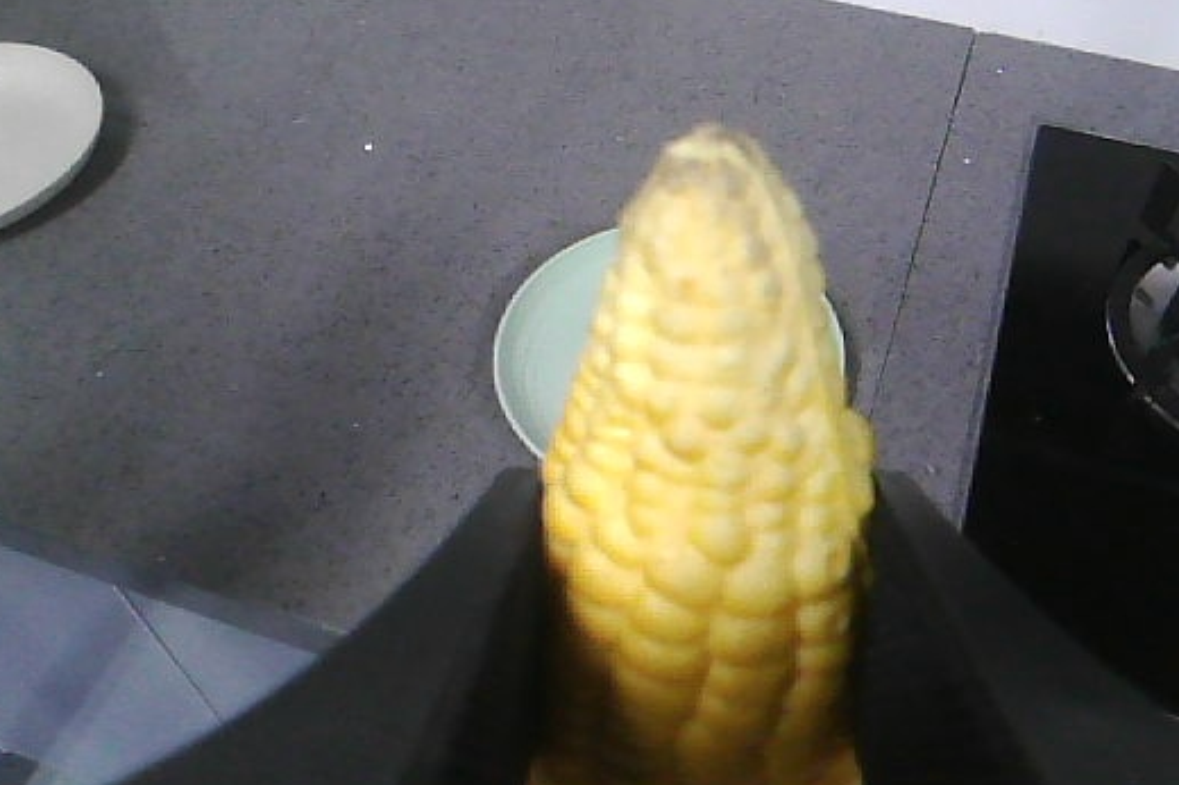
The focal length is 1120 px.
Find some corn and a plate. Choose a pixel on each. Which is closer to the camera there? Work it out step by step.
Corn: pixel (706, 466), depth ≈ 9.6 cm
Plate: pixel (545, 321), depth ≈ 66.6 cm
Depths: 9.6 < 66.6
Answer: corn
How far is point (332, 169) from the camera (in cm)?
77.3
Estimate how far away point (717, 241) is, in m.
0.096
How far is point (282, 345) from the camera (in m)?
0.671
